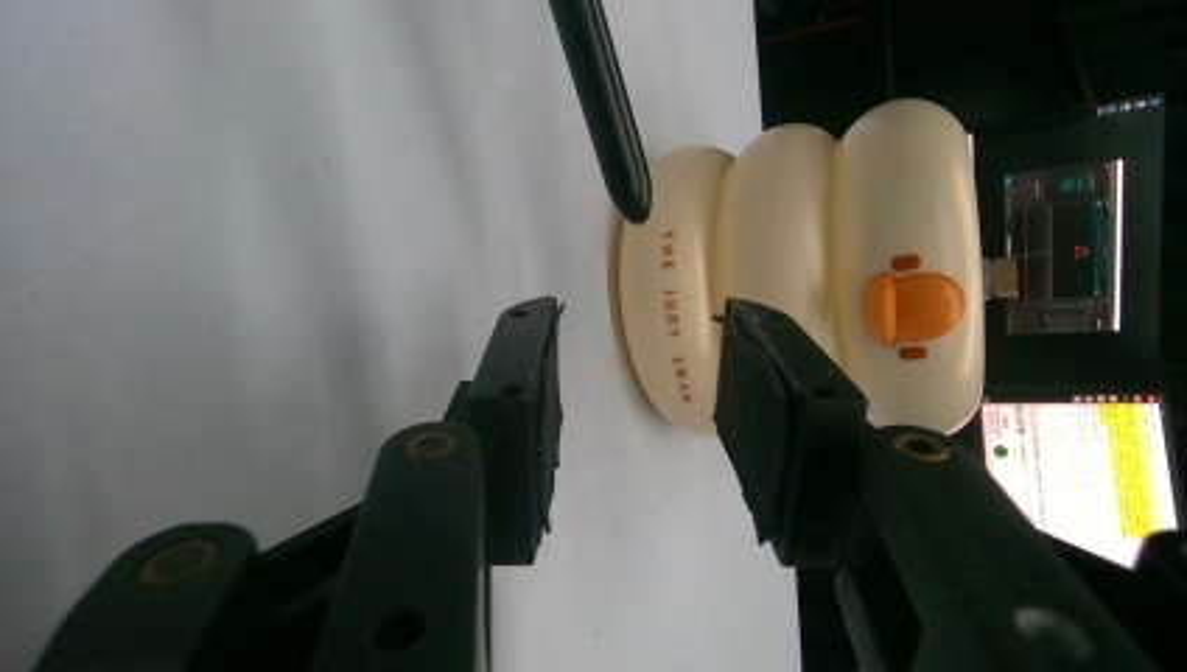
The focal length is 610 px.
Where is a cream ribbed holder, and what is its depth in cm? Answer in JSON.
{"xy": [799, 267], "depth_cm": 15.8}
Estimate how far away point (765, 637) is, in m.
0.337
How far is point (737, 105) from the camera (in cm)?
35.0
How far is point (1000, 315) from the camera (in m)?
1.888
